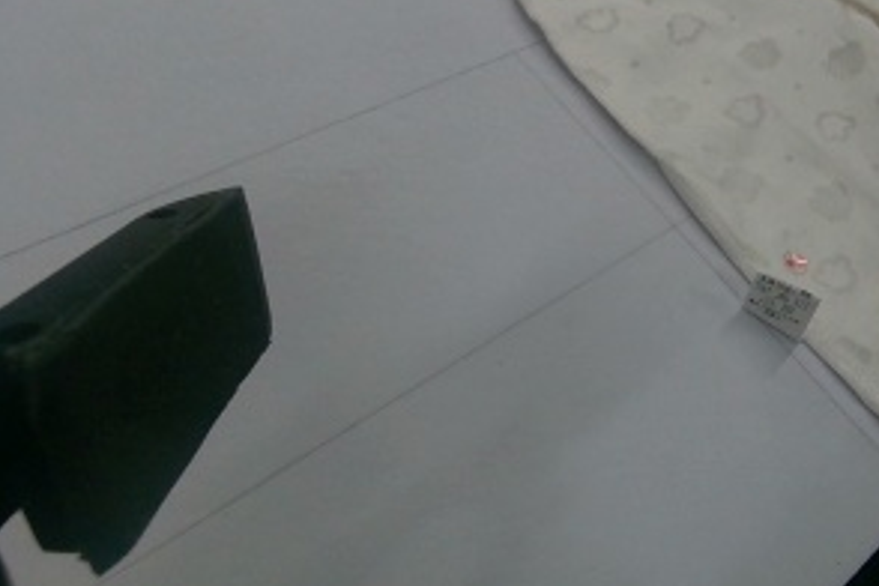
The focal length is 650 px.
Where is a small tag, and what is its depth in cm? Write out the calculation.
Pixel: (781, 303)
Endpoints: (751, 286), (807, 320)
Size in the image = sqrt((807 - 751)^2 + (320 - 286)^2) = 66 px
True size: about 1.9 cm
Depth = focal length * true size / size in the image = 650 * 1.9 / 66 = 18.7 cm
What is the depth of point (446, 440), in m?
0.170
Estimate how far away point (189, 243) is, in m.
0.071
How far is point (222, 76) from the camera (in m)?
0.219
